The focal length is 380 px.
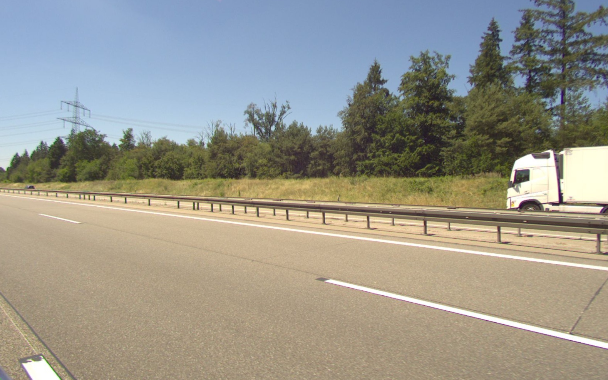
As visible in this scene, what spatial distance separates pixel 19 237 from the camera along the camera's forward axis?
10.5m

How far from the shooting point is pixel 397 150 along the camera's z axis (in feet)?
178

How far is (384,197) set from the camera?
3816 cm

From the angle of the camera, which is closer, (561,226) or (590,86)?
(561,226)

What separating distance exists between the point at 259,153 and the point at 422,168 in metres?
35.7

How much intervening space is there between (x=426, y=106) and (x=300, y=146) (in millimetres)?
27356

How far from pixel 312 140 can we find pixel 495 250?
221ft

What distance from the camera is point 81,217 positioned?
16.8 meters

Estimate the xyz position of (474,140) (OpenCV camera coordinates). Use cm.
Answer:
(2135, -605, 4846)

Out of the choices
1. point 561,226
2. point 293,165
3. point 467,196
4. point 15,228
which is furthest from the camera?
point 293,165

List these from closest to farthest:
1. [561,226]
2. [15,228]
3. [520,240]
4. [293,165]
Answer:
[561,226] < [520,240] < [15,228] < [293,165]

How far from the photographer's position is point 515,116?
5059 centimetres

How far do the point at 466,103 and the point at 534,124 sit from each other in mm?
18268

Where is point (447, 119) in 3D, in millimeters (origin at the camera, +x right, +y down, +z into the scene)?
(19196, -9151, 51689)

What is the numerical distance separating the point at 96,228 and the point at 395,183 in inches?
1248

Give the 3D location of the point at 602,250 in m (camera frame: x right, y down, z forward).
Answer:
(6.63, 1.30, 8.73)

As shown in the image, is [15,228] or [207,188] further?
[207,188]

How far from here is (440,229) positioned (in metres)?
12.9

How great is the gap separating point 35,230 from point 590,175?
24932 millimetres

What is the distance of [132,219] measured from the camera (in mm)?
16077

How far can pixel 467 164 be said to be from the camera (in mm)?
47513

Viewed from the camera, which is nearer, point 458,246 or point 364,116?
point 458,246

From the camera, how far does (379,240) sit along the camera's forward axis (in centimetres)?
1001
